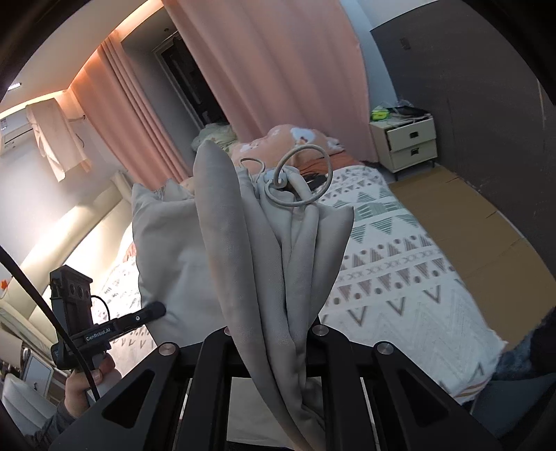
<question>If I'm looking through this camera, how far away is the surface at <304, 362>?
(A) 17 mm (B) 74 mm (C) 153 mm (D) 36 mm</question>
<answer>B</answer>
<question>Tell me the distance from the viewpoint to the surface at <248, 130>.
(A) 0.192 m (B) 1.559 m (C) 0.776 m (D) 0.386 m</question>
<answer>B</answer>
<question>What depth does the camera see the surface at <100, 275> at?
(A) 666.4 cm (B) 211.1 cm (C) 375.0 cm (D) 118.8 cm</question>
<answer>D</answer>
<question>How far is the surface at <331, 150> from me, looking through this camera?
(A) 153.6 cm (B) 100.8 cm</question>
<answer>B</answer>
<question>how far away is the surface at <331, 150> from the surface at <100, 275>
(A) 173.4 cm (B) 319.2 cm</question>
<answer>A</answer>
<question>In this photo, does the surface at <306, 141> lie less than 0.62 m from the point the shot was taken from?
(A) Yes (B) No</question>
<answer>B</answer>
